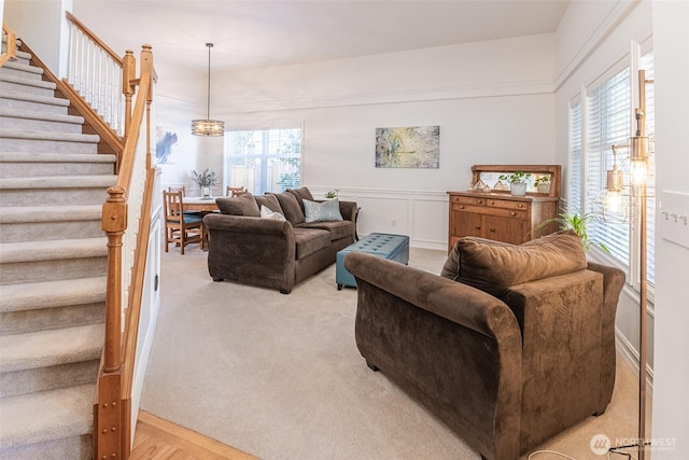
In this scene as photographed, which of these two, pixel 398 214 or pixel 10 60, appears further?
pixel 398 214

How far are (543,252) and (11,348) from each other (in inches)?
94.5

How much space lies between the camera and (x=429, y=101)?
578 centimetres

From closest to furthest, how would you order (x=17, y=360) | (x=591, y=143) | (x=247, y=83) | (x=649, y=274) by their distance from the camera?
(x=17, y=360), (x=649, y=274), (x=591, y=143), (x=247, y=83)

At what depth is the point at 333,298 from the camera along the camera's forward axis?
11.5ft

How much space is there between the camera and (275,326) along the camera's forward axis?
2830 millimetres

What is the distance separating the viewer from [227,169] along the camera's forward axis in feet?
25.0

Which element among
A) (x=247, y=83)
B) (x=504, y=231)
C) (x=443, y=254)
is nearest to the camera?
(x=504, y=231)

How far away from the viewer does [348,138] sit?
21.0ft

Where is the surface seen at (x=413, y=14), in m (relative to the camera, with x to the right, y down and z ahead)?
(0.88, -2.72, 4.57)

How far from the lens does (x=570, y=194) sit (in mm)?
4281

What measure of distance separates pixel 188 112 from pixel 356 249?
209 inches

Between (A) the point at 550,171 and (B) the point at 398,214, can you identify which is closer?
(A) the point at 550,171

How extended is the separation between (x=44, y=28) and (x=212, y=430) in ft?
14.4

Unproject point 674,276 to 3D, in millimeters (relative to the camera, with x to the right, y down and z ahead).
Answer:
(950, 133, 1042)

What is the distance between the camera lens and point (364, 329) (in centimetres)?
218

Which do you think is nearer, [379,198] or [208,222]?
[208,222]

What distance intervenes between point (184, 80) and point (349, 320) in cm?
621

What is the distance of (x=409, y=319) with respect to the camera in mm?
1769

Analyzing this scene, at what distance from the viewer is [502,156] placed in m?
5.40

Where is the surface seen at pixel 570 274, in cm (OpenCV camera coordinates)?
(100, 20, 161)

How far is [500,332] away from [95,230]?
238 cm

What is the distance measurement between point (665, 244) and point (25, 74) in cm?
508
